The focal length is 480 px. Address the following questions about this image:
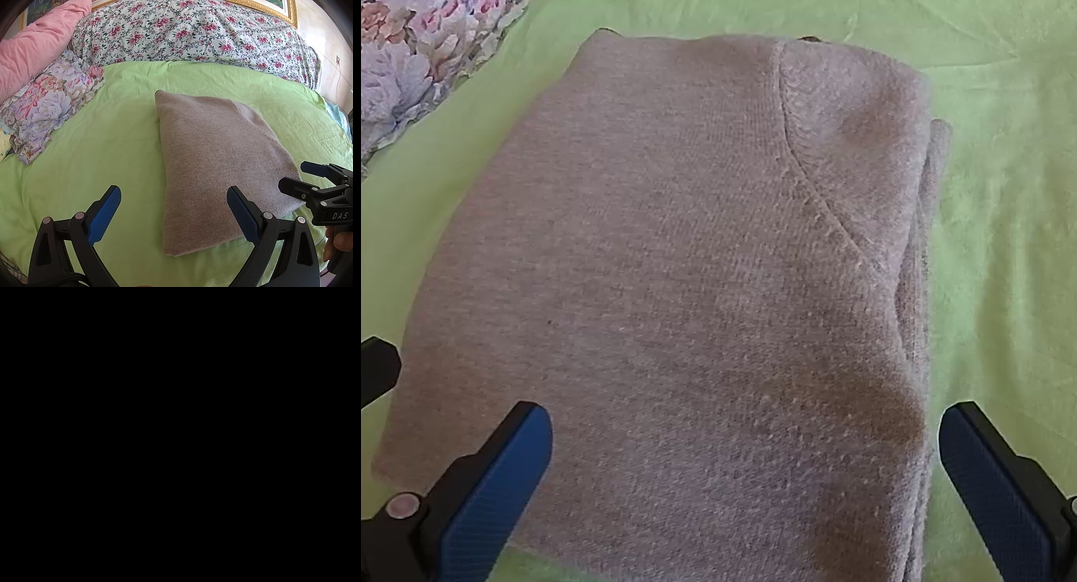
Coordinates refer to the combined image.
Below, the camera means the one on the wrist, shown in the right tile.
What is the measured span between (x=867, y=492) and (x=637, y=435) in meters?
0.07

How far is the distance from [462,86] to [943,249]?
0.57 m

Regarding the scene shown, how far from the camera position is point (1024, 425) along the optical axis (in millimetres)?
149

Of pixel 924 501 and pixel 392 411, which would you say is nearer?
pixel 924 501

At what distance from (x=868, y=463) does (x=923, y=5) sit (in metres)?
0.37

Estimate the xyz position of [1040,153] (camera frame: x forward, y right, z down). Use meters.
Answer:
(0.224, 0.184, -0.077)

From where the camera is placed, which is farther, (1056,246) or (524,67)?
(524,67)

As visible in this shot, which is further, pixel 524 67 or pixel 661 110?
pixel 524 67

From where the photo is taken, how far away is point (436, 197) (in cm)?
36.6

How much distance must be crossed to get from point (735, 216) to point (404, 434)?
15.8 centimetres

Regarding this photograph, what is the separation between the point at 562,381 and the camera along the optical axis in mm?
155

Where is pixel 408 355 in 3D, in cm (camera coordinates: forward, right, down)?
(17.1, -13.1, 2.9)

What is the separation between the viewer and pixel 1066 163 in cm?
21.1

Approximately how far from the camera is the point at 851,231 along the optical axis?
6.13 inches

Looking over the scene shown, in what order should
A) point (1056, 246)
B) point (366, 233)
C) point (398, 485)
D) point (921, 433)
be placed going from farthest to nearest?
point (366, 233) > point (1056, 246) > point (398, 485) > point (921, 433)

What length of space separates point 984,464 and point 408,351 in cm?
20.5

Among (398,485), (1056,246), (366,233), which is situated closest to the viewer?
(398,485)

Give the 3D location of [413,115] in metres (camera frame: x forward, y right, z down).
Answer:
(0.497, -0.393, -0.218)

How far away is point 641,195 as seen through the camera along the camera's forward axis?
0.18 metres

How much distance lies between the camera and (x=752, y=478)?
0.13m

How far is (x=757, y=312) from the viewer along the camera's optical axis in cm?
14.8

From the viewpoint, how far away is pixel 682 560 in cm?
12.7

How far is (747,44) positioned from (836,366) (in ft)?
0.59
